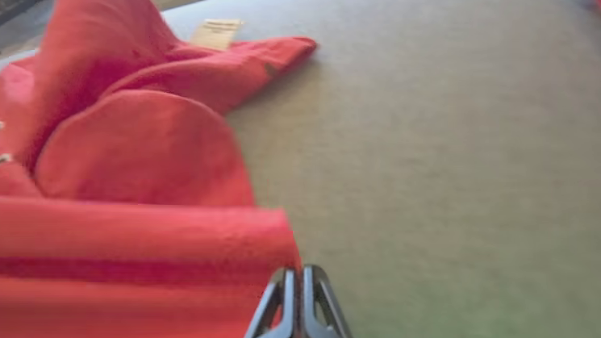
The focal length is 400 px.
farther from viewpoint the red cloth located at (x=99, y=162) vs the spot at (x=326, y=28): The spot at (x=326, y=28)
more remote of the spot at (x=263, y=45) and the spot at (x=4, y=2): The spot at (x=4, y=2)
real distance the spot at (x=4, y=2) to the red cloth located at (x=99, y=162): 3035 mm
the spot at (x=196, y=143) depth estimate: 173 mm
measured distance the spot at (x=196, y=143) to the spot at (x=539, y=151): 135 mm
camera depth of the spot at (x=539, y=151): 152 mm
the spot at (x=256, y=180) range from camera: 171 mm
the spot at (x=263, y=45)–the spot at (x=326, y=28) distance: 55 mm
